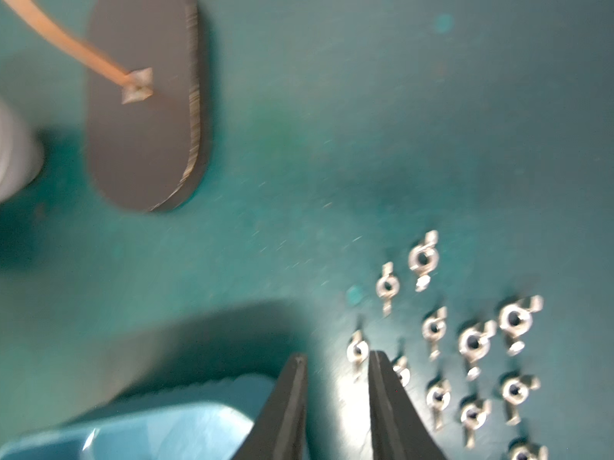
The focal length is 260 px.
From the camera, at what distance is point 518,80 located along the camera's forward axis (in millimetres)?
197

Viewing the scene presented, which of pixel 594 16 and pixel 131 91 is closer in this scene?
pixel 594 16

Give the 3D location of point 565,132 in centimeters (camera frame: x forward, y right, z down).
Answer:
(18.8, 19.9, -7.0)

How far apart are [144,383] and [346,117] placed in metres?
0.300

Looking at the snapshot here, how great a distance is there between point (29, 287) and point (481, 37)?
50.1cm

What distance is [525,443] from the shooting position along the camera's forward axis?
178mm

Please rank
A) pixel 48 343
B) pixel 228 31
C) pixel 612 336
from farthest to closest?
pixel 48 343
pixel 228 31
pixel 612 336

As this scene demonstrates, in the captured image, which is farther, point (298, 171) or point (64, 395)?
point (64, 395)

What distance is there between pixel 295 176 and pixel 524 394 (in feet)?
0.772

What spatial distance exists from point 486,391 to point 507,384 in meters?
0.015

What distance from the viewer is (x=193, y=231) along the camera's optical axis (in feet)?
0.837

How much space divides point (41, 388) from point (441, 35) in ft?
1.652

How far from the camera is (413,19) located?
219 mm

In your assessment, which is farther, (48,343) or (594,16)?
(48,343)

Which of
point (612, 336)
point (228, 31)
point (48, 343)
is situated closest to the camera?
point (612, 336)

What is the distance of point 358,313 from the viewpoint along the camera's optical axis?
0.213m

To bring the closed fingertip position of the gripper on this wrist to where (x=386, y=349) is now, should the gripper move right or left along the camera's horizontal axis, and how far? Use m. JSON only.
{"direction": "right", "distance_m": 0.054}

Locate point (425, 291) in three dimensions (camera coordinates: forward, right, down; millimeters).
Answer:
(199, 94, 45)

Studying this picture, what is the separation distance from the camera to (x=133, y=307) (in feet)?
0.868

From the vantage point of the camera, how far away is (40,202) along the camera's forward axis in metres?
0.301

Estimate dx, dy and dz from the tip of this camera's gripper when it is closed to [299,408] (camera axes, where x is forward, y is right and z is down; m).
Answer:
(-0.009, -0.012, 0.004)

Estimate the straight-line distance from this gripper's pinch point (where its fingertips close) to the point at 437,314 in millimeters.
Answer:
137

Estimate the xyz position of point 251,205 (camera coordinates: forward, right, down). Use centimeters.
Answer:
(24.3, -5.0, -2.1)

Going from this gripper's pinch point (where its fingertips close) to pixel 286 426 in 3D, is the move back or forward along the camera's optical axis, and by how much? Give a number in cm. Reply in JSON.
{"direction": "back", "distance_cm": 2.2}

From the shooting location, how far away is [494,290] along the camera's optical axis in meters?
0.189

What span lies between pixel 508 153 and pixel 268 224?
205mm

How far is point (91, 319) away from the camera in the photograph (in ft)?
0.902
